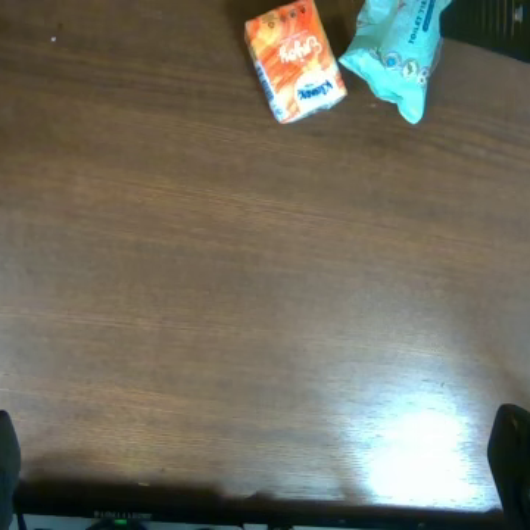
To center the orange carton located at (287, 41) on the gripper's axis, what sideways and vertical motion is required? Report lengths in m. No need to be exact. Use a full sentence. It's 0.02 meters right and 0.07 meters up in the gripper's frame.
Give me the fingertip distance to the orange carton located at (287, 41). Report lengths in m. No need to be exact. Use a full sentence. The fingertips are 0.31 meters from the orange carton located at (287, 41).
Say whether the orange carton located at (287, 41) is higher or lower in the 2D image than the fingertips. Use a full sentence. The orange carton located at (287, 41) is higher in the 2D image.
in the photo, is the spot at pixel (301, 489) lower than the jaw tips Yes.
